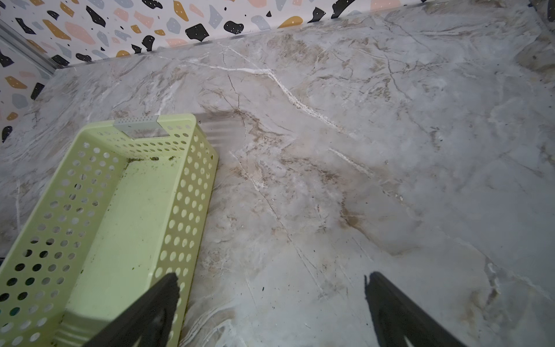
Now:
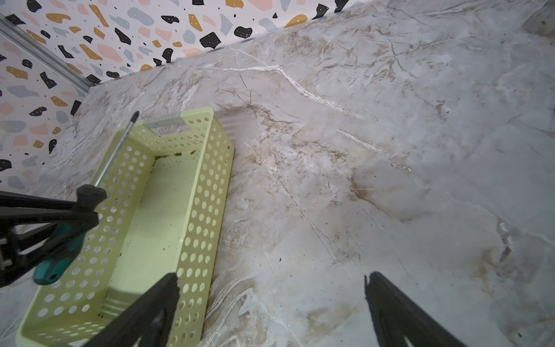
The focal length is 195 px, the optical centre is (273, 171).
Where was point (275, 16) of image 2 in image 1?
[269, 14]
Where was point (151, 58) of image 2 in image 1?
[129, 44]
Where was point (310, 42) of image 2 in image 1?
[304, 48]
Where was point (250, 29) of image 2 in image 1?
[241, 25]
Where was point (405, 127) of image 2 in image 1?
[398, 151]
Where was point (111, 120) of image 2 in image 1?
[78, 110]
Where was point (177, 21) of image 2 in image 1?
[160, 7]
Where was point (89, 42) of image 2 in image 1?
[55, 18]
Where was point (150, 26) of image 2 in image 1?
[128, 9]
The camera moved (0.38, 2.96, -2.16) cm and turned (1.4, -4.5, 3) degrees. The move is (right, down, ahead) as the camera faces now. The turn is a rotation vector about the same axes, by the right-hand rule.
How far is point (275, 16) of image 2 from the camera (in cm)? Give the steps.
Match in image 1: (269, 14)
Lens distortion: small, but non-square pixels can throw off triangulation
Depth by eye ≈ 46.4 cm
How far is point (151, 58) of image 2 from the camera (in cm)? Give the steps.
Match in image 1: (129, 44)
Lens distortion: small, but non-square pixels can throw off triangulation
Depth by eye ≈ 59.9 cm
